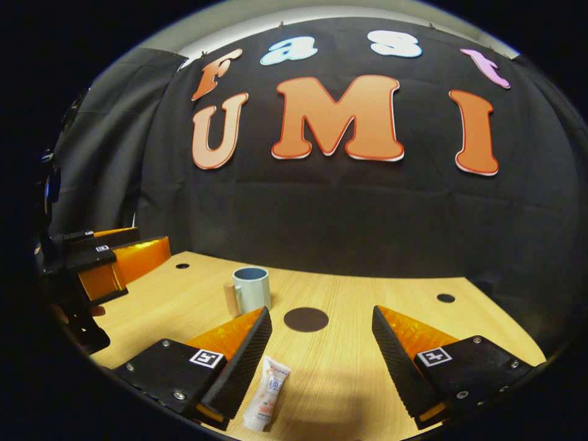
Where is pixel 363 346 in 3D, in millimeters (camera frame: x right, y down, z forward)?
(107, 238, 248)

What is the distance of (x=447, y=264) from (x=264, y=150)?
0.652 metres

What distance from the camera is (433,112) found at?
330 mm

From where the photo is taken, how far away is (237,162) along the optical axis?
0.581 meters

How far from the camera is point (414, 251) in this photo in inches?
17.74

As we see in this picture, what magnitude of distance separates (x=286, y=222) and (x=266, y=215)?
0.068m

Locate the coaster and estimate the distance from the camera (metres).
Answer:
(305, 320), 0.342 metres

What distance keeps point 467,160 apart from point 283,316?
1.978 ft

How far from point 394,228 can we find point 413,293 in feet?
0.661

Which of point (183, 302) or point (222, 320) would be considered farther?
point (183, 302)

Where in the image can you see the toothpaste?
(269, 393)

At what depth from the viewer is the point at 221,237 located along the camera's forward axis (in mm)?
671

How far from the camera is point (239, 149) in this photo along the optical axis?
57.0 cm

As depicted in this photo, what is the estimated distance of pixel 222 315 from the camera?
1.140ft

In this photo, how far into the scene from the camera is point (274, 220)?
22.66 inches

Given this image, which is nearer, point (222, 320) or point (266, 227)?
point (222, 320)

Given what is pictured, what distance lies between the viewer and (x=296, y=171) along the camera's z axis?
51.5 cm

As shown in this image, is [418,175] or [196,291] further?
[196,291]

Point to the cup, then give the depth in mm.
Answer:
[251,288], 349 mm

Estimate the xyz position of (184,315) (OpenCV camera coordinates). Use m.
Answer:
(-0.245, 0.222, 0.324)
